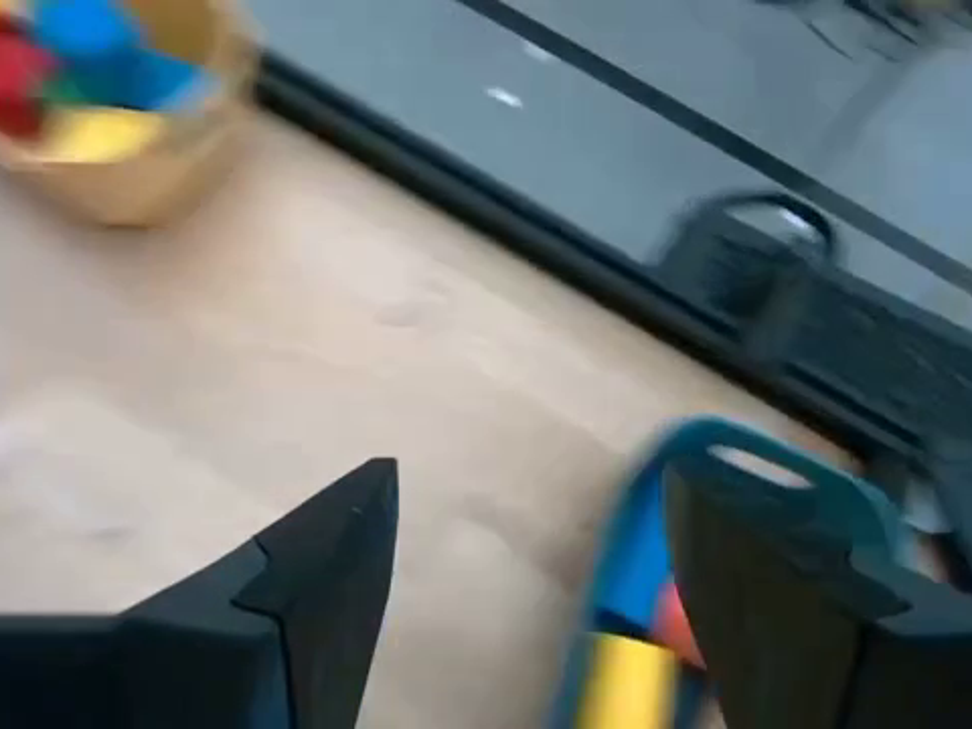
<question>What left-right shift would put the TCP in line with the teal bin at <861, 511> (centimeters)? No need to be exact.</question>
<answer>Maybe 14 cm right.</answer>
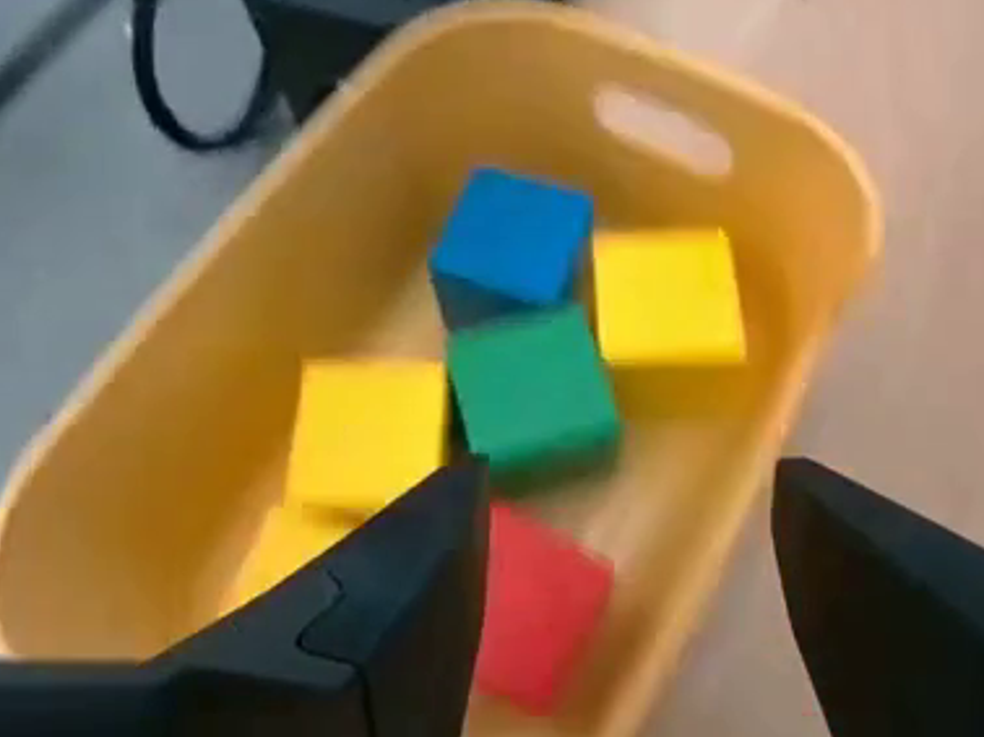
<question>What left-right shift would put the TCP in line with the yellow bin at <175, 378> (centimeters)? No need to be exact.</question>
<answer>Maybe 8 cm left.</answer>
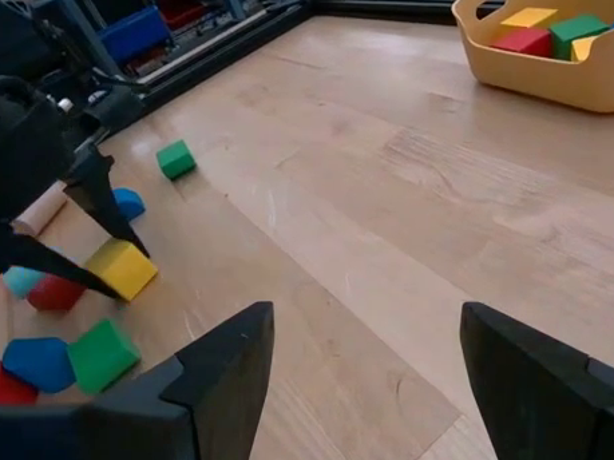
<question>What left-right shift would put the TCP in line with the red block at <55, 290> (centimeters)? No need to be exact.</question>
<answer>Maybe 21 cm left.</answer>
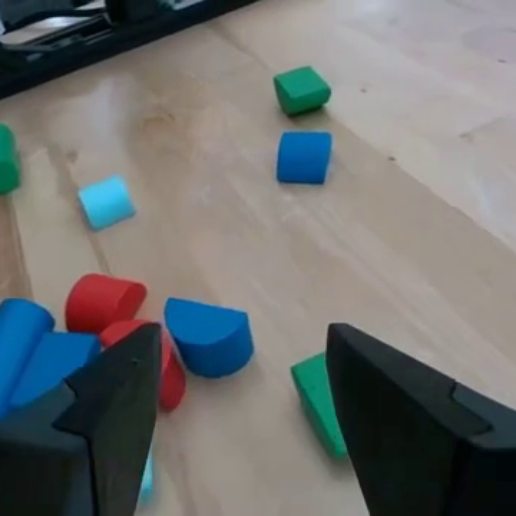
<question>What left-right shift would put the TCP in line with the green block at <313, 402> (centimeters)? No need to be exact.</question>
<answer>Maybe 3 cm right.</answer>
